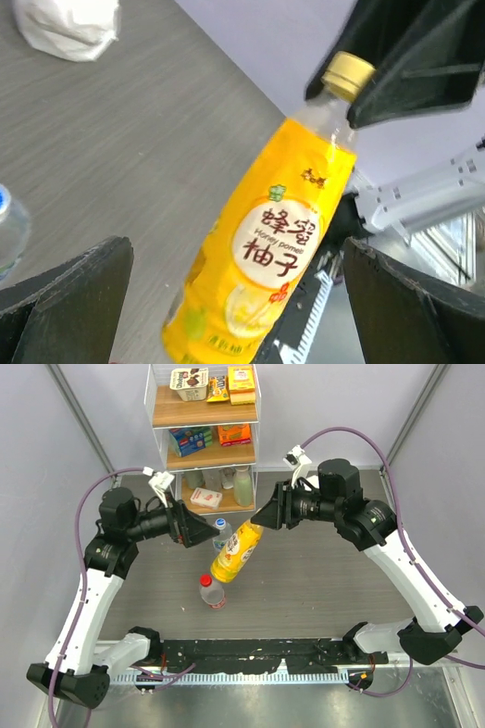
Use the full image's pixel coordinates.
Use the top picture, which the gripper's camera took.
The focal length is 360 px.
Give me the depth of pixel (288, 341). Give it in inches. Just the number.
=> 22.7
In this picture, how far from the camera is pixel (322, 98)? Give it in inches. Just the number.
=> 8.2
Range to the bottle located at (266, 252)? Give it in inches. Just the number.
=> 8.2
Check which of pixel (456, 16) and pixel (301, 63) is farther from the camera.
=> pixel (301, 63)
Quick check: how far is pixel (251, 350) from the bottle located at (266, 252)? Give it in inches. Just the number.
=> 2.8
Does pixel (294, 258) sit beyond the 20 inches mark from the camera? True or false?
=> false
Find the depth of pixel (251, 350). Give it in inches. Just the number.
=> 9.0
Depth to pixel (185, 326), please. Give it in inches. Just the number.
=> 9.0
